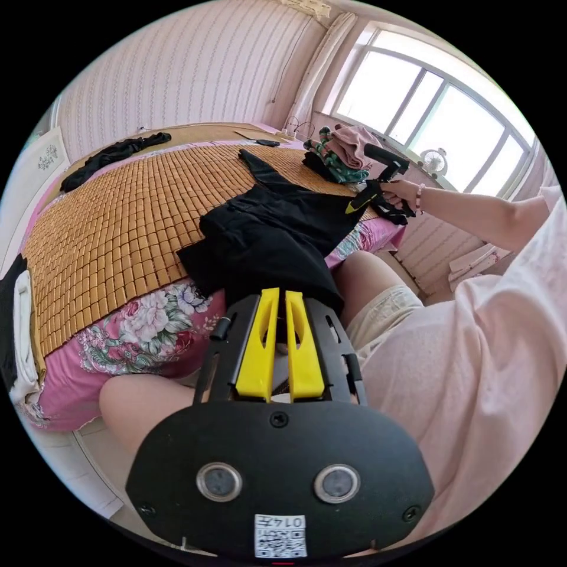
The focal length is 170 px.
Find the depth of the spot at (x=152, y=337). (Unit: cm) 23.2 centimeters.
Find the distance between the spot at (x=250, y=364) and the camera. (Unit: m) 0.070 meters.
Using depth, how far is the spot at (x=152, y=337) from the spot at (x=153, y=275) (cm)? 12.4 centimeters.
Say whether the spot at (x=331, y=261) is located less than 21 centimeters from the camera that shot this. No.
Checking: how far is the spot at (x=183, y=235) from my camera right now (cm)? 34.2 centimeters.
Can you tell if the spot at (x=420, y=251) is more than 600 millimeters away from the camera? Yes.
